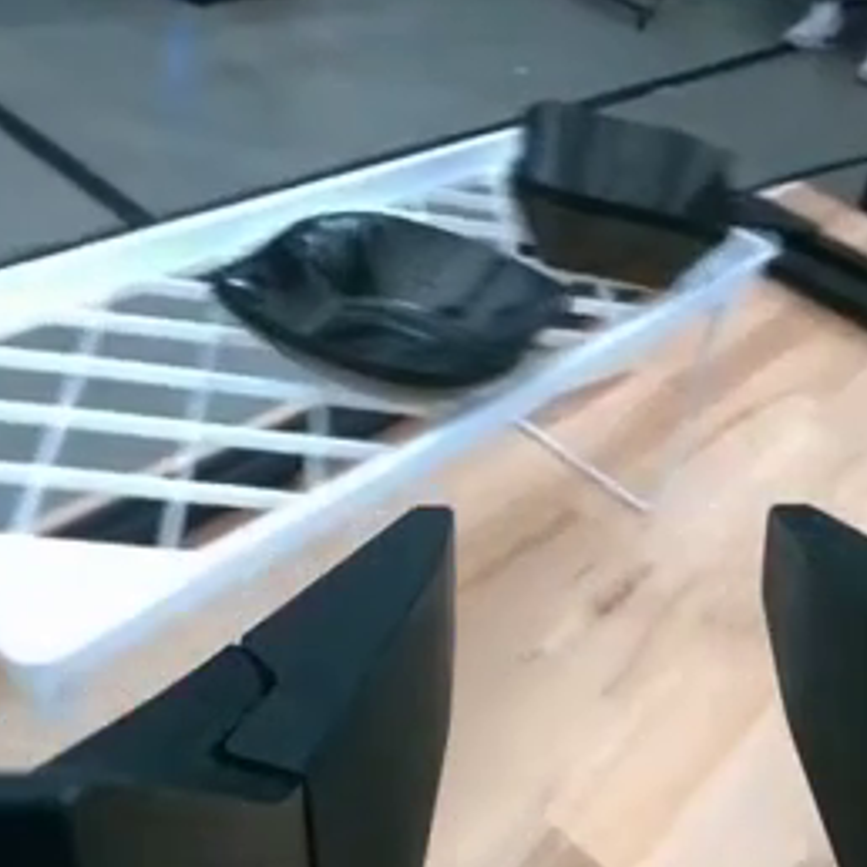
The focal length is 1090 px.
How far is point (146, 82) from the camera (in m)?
2.917
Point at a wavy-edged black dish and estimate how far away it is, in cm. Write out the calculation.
Position in the image: (381, 297)
Edge pixels: (236, 258), (529, 346)
Apparent size = √((529 - 236)² + (346 - 258)²) = 306 px
Physical size ≈ 10.0 cm
Depth = focal length · physical size / apparent size = 1090 · 10.0 / 306 = 35.6 cm
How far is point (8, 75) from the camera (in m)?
2.765
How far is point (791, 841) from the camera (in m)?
0.423
